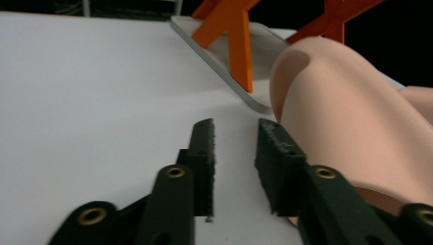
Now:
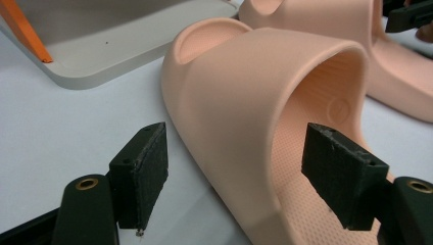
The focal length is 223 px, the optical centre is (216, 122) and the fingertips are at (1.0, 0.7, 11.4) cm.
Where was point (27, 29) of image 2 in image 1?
[250, 72]
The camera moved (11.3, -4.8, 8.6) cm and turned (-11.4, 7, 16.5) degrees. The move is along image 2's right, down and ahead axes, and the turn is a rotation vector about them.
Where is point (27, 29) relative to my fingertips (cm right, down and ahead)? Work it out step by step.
Match in image 1: (250, 72)
Lens distortion: small
Corrected for the turn = (250, 72) rotated by (11.4, -7, -16.5) degrees = (201, 19)
Shift in x = 201 − 27 = 174 px
Pixels from centre = 201 − 216 = -15 px
Depth = (focal length × move right − pixels from centre × move ahead) / shift = (223 × 11.3 − (-15) × 8.6) / 174 = (2519.9 − (-129)) / 174 = 2648.9 / 174 = 15.2 cm
Right of the camera ≈ -13.1 cm
Down from the camera ≈ -6.5 cm
From the fingertips = (right, down, depth) − fingertips = (-13.1, -6.5, 15.2) − (1.0, 0.7, 11.4) = (-14.1, -7.2, 3.8) cm
Would closing now pinch that exact spot? no
